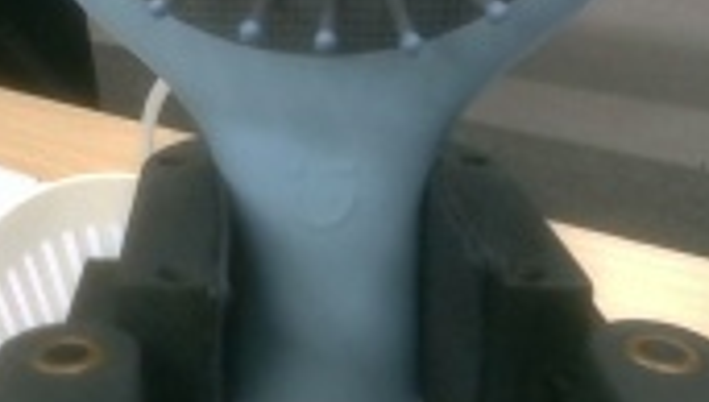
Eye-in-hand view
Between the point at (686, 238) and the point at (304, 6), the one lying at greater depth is the point at (686, 238).
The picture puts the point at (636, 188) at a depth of 170.0 centimeters.
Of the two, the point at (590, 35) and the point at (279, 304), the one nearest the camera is the point at (279, 304).
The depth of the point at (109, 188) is 29.5 centimeters.
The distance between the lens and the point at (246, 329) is 9.3 centimeters.
